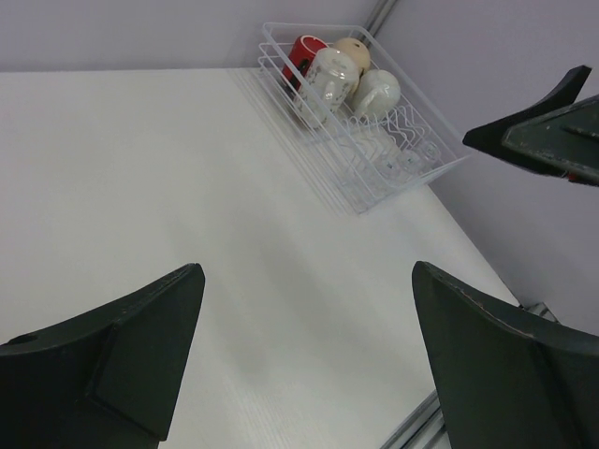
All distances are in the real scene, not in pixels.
So how far is the spot at pixel 114,360 from the spot at pixel 523,341?
Roughly 8.8 centimetres in a straight line.
In terms of distance to the camera, which is greater: the spot at pixel 337,324 or the spot at pixel 252,157?
Farther: the spot at pixel 252,157
Between the spot at pixel 114,360 and the spot at pixel 11,235, which is further from where the shot was taken?
The spot at pixel 11,235 lies farther out.
Estimate how far from the lens the spot at pixel 193,20 is.
It's roughly 62.0 centimetres from the lens.
Nearer to camera: the spot at pixel 523,341, or the spot at pixel 345,272?
Going with the spot at pixel 523,341.
Checking: how far is the spot at pixel 252,157 from the spot at pixel 337,324?
They're about 31.7 centimetres apart.
